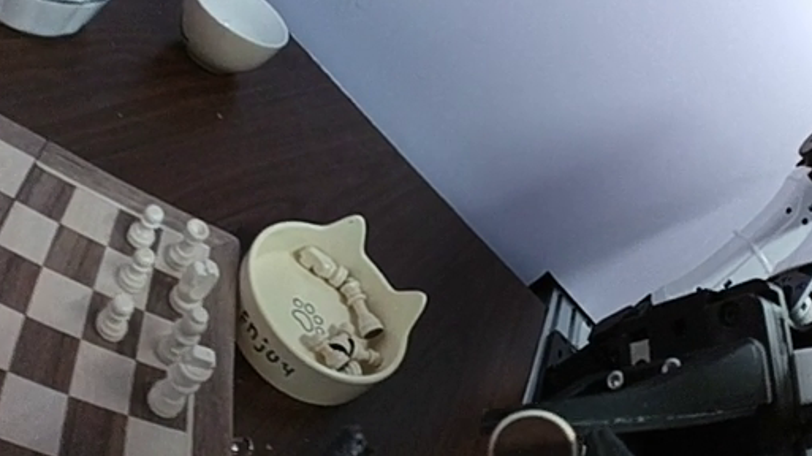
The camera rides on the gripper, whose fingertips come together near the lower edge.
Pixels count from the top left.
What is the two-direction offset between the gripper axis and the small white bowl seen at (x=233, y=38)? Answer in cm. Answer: left: 21.9 / up: 2.1
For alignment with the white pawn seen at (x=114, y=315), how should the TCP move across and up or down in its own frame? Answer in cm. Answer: left: 16.6 / down: 5.4
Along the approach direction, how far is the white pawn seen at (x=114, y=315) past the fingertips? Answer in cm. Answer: 9.3
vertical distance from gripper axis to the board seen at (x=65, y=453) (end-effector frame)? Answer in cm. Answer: down: 8.0
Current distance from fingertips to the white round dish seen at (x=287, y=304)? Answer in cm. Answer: 28.1
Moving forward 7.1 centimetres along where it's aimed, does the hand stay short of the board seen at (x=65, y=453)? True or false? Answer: False.
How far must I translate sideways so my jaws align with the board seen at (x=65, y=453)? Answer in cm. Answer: left: 16.9
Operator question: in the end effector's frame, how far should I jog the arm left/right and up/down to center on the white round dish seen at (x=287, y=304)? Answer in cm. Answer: left: 12.9 / down: 13.3
